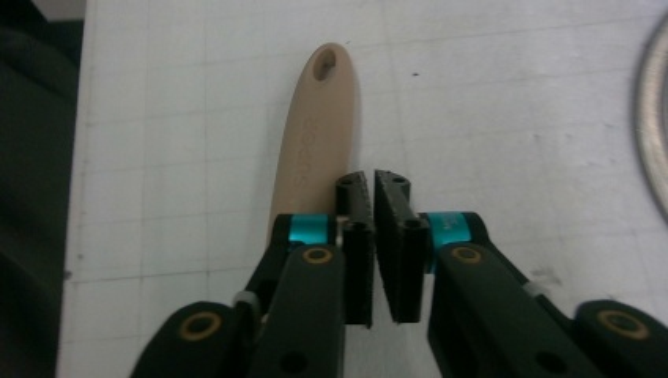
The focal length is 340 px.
Prompt: how far away is the spot at pixel (205,22) from the spot at pixel (98,257)
In inches, please. Format: JSON
Response: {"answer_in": 3.9}

Prompt: How far does the camera sit from the spot at pixel (120,33)? In inches, please. Format: JSON
Response: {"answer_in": 5.5}

Prompt: Pick the farther one: the spot at pixel (281,257) or the spot at pixel (98,257). Format: JSON
Response: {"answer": "spot at pixel (98,257)"}

Prompt: Depth estimate for the spot at pixel (89,148), please. In inches, please. Format: JSON
Response: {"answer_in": 5.1}

